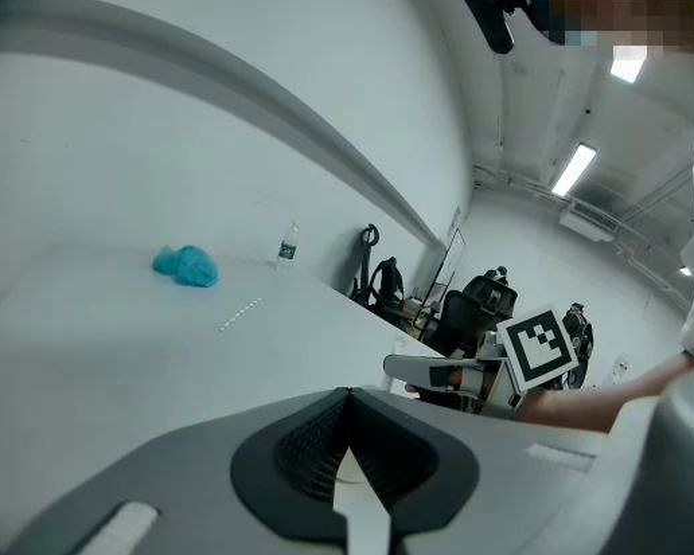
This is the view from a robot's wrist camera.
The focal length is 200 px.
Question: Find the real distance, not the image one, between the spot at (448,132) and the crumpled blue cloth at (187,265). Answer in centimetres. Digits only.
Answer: 265

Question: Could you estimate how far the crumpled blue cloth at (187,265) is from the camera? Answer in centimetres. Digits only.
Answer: 43

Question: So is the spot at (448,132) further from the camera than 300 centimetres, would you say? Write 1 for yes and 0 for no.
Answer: 0

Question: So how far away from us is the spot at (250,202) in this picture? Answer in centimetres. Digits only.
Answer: 90

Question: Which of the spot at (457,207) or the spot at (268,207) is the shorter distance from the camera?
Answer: spot at (268,207)

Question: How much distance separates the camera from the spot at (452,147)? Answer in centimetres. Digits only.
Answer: 212

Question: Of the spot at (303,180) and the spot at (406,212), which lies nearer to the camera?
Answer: spot at (303,180)

